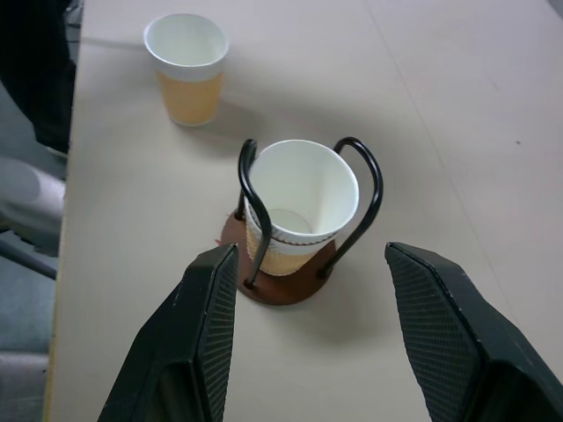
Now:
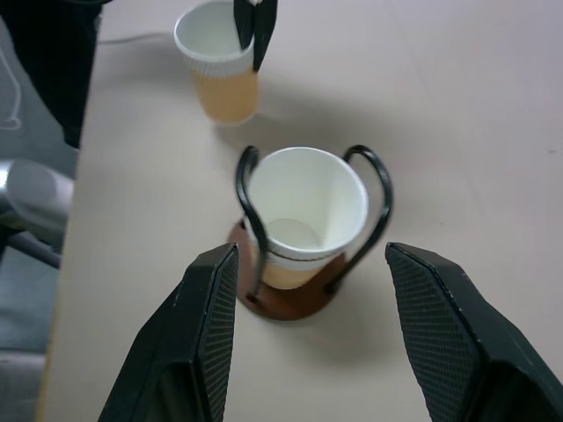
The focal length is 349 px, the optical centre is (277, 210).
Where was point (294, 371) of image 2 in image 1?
[292, 353]
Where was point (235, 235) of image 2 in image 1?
[229, 228]
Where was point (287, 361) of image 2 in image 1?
[285, 344]
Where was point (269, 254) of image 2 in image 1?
[271, 240]
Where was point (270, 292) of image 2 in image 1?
[267, 279]
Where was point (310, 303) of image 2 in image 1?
[305, 288]
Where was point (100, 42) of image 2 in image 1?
[81, 36]
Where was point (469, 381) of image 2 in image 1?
on the gripper
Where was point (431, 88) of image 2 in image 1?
[409, 79]
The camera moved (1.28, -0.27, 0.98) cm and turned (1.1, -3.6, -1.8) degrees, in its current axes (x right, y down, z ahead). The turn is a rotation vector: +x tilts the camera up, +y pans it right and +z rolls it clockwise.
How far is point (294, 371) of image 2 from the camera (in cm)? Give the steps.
Match in image 1: (292, 353)
Lens distortion: small
Without the rotation = (292, 353) rotated by (-1.1, 3.6, 1.8) degrees = (310, 362)
Disparity in x = 310 - 294 = 16 px
Pixels from centre = 310 - 277 = 33 px
Depth = (focal length · move right - pixels from centre · move ahead) / disparity = (349 · 1.28 - 33 · 0.98) / 16 = (446.72 - 32.34) / 16 = 414.38 / 16 = 25.9 cm
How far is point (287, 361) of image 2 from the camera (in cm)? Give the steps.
Match in image 1: (285, 344)
Lens distortion: small
Without the rotation = (285, 344) rotated by (-1.1, 3.6, 1.8) degrees = (303, 353)
Disparity in x = 303 - 287 = 16 px
Pixels from centre = 303 - 277 = 26 px
Depth = (focal length · move right - pixels from centre · move ahead) / disparity = (349 · 1.28 - 26 · 0.98) / 16 = (446.72 - 25.48) / 16 = 421.24 / 16 = 26.3 cm
